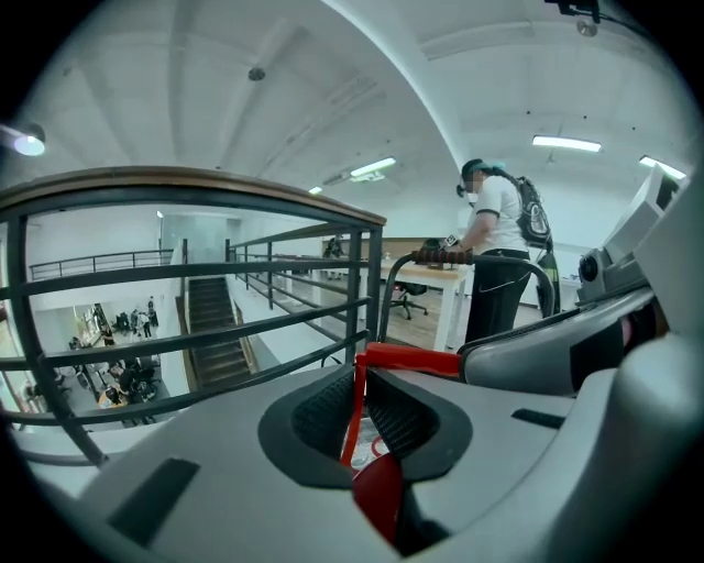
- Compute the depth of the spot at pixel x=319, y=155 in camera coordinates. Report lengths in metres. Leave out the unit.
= 3.60
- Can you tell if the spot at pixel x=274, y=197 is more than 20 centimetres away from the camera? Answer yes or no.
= yes
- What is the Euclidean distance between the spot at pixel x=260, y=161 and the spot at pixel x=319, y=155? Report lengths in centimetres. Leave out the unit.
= 180
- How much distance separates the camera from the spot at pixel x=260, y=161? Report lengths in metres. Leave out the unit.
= 3.71
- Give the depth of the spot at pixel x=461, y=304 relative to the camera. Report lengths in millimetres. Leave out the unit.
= 1353
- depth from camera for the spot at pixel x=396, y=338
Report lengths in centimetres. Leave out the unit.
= 165
